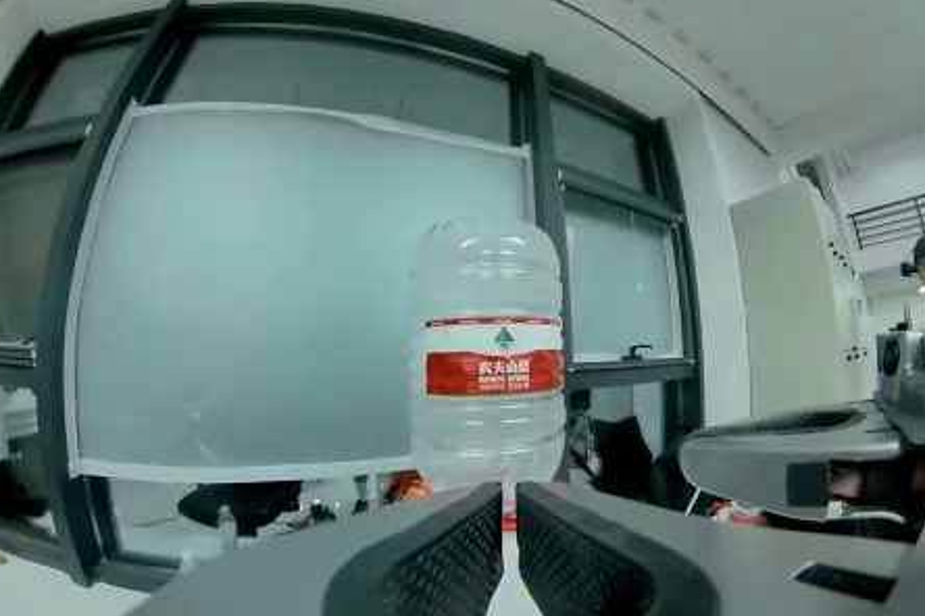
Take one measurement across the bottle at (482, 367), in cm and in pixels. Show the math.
Actual size ≈ 20.0 cm
Endpoints: (411, 367), (561, 367)
Apparent size = 561 - 411 = 150 px
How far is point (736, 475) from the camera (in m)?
0.108
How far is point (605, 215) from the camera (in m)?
1.324
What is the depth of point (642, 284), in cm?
138.2
